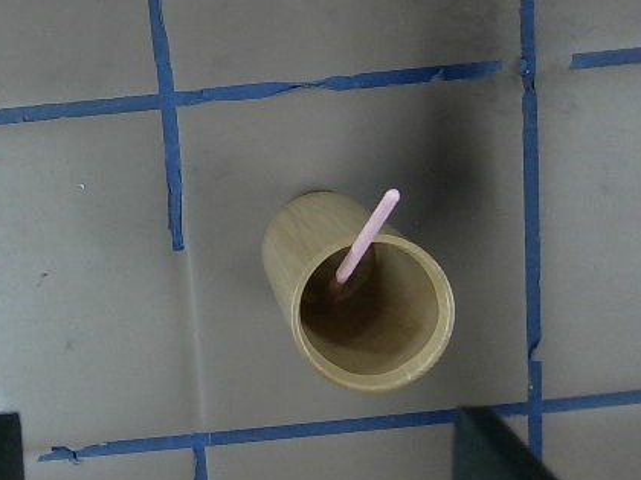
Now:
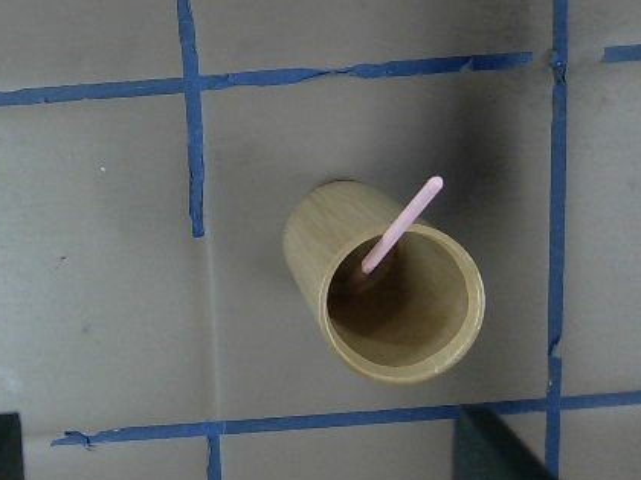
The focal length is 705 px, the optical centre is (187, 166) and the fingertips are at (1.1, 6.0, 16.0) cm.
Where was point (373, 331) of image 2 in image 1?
[349, 340]
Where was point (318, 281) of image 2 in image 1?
[290, 292]
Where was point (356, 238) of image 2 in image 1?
[326, 249]
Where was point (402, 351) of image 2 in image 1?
[377, 359]
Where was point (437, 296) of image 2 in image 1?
[410, 304]
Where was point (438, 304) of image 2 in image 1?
[411, 311]
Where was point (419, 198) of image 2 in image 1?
[381, 209]
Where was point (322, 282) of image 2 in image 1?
[294, 293]
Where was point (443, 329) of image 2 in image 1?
[416, 337]
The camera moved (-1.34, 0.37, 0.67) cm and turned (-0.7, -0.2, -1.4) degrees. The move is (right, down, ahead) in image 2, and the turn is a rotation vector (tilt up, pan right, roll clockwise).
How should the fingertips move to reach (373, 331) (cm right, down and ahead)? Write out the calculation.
In image 1: (349, 340)
Lens distortion: small
With the camera's turn undone = (349, 340) rotated by (0.7, 0.2, 1.4) degrees = (347, 335)
Disparity in x = 347 − 373 = -26 px
Pixels from centre = 347 − 187 = 160 px
Depth = (focal length × move right − pixels from centre × move ahead) ÷ disparity = (705 × (-1.34) − 160 × 0.67) ÷ (-26) = (-944.7 − 107.2) ÷ (-26) = -1051.9 ÷ (-26) = 40.5 cm
Right of the camera = (x − centre x) × depth ÷ focal length = (373 − 187) × 40.5 ÷ 705 = 10.7 cm
Down from the camera = (y − centre y) × depth ÷ focal length = (331 − 166) × 40.5 ÷ 705 = 9.5 cm
From the fingertips = (right, down, depth) − fingertips = (10.7, 9.5, 40.5) − (1.1, 6.0, 16.0) = (9.6, 3.5, 24.5) cm
Between the fingers? no
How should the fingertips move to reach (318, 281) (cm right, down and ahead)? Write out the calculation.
In image 1: (290, 292)
Lens distortion: small
With the camera's turn undone = (290, 292) rotated by (0.7, 0.2, 1.4) degrees = (289, 286)
Disparity in x = 289 − 318 = -29 px
Pixels from centre = 289 − 187 = 102 px
Depth = (focal length × move right − pixels from centre × move ahead) ÷ disparity = (705 × (-1.34) − 102 × 0.67) ÷ (-29) = (-944.7 − 68.34) ÷ (-29) = -1013.04 ÷ (-29) = 34.9 cm
Right of the camera = (x − centre x) × depth ÷ focal length = (318 − 187) × 34.9 ÷ 705 = 6.5 cm
Down from the camera = (y − centre y) × depth ÷ focal length = (281 − 166) × 34.9 ÷ 705 = 5.7 cm
From the fingertips = (right, down, depth) − fingertips = (6.5, 5.7, 34.9) − (1.1, 6.0, 16.0) = (5.4, -0.3, 18.9) cm
Between the fingers? no
